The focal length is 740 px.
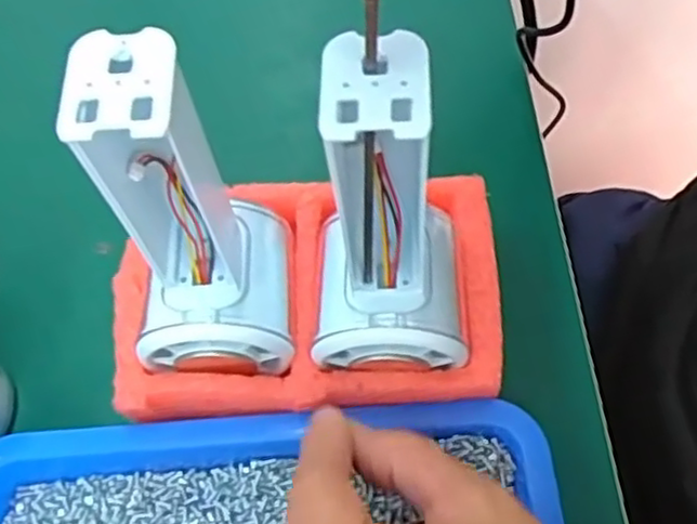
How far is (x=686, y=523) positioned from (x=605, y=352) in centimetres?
9.7

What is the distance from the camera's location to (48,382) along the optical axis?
0.32 m

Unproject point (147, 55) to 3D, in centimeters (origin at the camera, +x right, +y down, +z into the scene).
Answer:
(-4.9, -5.0, 17.8)

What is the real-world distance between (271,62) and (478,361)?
0.22 m

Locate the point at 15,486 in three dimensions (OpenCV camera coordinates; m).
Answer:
(-0.126, 0.085, 0.278)

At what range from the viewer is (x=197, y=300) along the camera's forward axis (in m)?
0.25

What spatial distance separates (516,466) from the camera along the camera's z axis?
273mm

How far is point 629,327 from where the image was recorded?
0.40 metres

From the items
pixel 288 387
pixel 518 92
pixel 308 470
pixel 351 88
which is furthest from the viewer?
pixel 518 92

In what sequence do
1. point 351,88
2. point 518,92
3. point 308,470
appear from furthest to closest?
point 518,92 → point 308,470 → point 351,88

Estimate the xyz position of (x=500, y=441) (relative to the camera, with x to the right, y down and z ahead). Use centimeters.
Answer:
(5.7, 6.8, 27.7)

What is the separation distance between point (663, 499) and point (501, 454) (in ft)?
0.44

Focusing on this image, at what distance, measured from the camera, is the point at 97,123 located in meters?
0.17

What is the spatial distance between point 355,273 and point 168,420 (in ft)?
0.31

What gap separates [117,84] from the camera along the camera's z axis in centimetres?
17.4

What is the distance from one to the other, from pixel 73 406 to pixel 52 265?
0.234 ft

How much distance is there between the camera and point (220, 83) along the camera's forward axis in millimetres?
401

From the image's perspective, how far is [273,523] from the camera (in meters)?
0.27

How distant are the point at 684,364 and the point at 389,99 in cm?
25.7

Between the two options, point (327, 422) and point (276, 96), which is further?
point (276, 96)

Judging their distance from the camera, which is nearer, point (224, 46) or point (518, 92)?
point (518, 92)

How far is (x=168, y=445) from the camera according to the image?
10.79 inches

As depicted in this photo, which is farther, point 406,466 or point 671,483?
point 671,483
